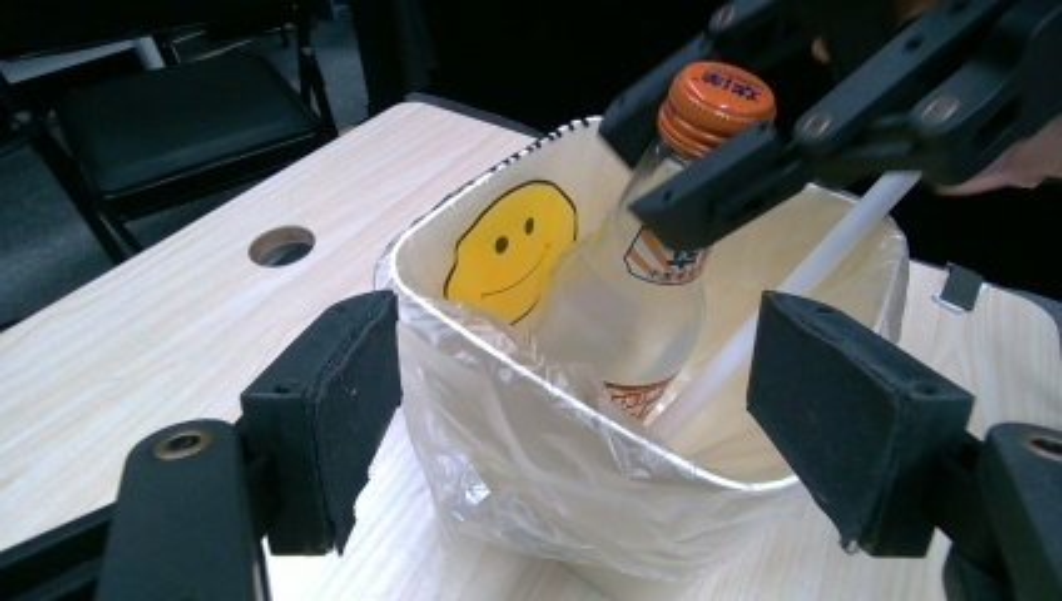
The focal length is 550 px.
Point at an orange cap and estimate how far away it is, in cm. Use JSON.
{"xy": [720, 98], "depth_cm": 13.6}
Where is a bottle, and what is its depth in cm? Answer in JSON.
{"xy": [622, 319], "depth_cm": 19.0}
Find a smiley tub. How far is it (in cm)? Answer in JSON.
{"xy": [559, 482], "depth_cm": 17.5}
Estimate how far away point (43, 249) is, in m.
1.33
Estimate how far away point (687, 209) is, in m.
0.14
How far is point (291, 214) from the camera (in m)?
0.45
